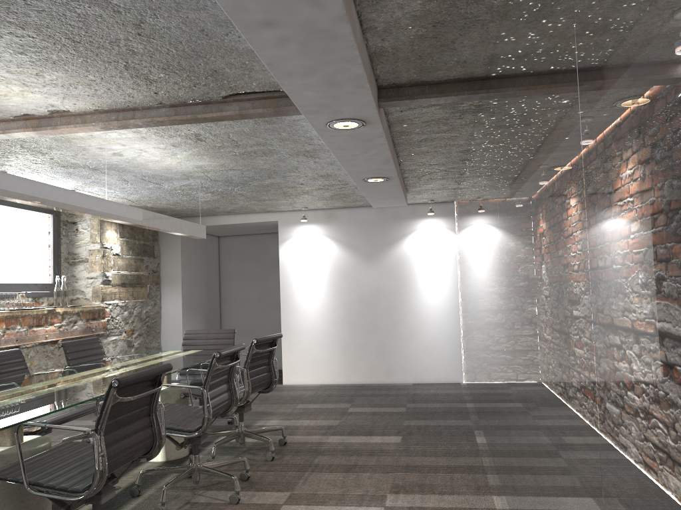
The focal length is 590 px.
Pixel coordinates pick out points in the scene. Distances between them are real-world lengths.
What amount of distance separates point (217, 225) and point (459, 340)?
132 inches

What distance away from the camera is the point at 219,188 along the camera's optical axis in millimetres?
5601

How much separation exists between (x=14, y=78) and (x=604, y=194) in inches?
103

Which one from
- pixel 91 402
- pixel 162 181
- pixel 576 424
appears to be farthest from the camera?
pixel 162 181

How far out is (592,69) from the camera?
106 cm

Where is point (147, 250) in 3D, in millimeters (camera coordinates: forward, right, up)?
(7257, -2377, 53)

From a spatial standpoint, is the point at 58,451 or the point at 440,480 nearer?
the point at 58,451

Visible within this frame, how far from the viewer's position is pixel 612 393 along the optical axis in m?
1.03

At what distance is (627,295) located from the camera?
926 millimetres

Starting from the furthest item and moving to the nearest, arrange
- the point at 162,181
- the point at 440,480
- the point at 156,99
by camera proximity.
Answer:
the point at 162,181 > the point at 440,480 > the point at 156,99

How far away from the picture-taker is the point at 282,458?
13.3ft

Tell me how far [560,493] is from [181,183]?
445 cm

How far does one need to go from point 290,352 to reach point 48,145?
4.14 metres

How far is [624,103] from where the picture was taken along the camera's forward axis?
90 cm

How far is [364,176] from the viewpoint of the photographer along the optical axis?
4.55 meters

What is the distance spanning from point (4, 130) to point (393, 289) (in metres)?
4.71

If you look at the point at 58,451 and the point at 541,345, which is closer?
the point at 541,345

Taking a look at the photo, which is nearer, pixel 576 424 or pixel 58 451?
pixel 576 424

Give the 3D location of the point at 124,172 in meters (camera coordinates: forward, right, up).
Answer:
(4.76, -1.74, 0.66)

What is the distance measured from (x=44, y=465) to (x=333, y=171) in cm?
323

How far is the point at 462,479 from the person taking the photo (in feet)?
11.4

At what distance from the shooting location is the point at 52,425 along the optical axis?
224 cm

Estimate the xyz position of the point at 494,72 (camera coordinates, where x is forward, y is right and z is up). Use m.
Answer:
(2.53, 0.66, 0.79)
